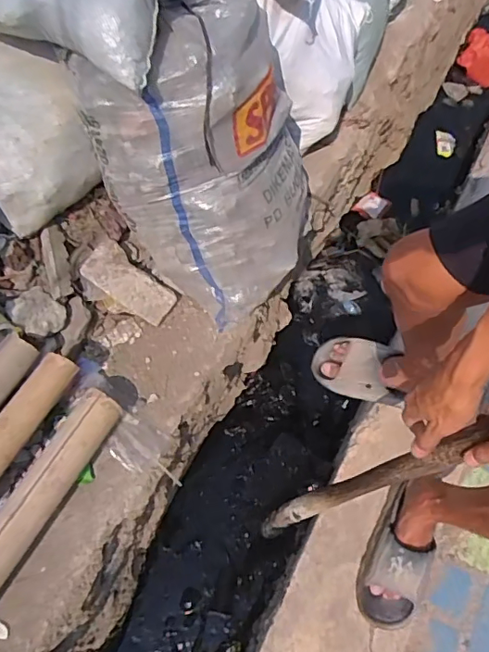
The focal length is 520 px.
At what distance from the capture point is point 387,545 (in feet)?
3.32

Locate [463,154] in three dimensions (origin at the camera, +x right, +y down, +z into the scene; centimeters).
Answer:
(88.8, -69.7, 208.9)

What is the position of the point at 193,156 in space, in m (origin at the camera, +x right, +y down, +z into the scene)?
(-0.086, -0.284, 0.860)

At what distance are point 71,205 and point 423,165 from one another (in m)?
1.52

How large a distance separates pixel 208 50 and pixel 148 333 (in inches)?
22.01

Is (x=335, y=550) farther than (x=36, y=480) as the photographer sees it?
Yes

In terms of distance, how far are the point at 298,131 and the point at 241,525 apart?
101.2cm

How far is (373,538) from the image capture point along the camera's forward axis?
3.537 ft

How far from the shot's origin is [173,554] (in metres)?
1.30

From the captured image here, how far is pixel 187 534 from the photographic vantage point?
1327mm

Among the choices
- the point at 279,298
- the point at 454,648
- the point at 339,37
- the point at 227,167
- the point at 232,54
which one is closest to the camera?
the point at 232,54

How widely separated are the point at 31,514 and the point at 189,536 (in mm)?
569

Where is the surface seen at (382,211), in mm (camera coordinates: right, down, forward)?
(509, -421, 1895)

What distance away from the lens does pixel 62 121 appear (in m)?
0.89

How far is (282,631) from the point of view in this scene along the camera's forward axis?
0.99 m

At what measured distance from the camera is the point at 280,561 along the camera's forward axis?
50.91 inches

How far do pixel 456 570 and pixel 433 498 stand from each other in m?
0.23

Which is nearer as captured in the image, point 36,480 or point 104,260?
point 36,480

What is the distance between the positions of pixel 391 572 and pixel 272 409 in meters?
0.59

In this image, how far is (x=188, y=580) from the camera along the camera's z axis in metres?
1.31

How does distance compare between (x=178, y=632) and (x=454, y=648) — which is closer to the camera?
(x=454, y=648)

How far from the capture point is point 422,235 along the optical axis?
0.60m

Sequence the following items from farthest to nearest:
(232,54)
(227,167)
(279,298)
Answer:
(279,298), (227,167), (232,54)
